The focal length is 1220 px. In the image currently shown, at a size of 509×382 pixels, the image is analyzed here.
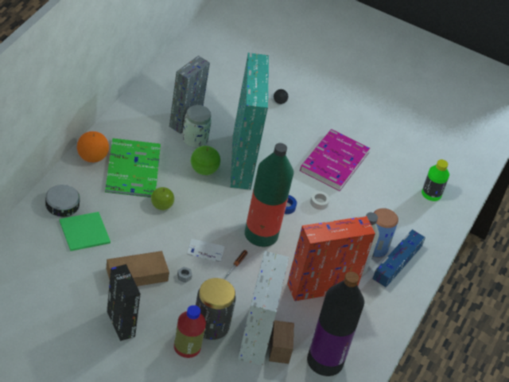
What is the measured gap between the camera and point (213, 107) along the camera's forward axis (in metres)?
3.41

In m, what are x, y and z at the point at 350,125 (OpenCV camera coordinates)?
(0.269, -0.184, 3.438)

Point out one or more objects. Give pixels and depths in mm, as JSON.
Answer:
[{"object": "box", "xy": [188, 90], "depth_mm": 3211}, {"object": "book", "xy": [133, 168], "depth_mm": 3186}]

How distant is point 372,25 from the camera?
3.77 m

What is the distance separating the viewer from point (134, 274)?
9.556 ft

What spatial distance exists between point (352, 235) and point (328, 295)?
21.9 cm

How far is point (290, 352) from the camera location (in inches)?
110.77

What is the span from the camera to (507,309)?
4.01 metres

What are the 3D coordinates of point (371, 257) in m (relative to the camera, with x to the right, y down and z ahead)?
(0.288, 0.164, 3.030)

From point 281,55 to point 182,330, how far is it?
113.6 centimetres

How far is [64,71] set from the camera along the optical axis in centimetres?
296.6

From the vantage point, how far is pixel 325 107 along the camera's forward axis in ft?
11.40

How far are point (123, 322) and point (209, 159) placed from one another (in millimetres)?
581

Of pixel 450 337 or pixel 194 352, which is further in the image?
pixel 450 337

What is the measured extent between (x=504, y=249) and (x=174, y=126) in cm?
143.6

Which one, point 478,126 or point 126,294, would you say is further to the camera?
point 478,126

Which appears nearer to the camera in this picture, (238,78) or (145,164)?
(145,164)

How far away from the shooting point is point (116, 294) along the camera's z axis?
276.2cm
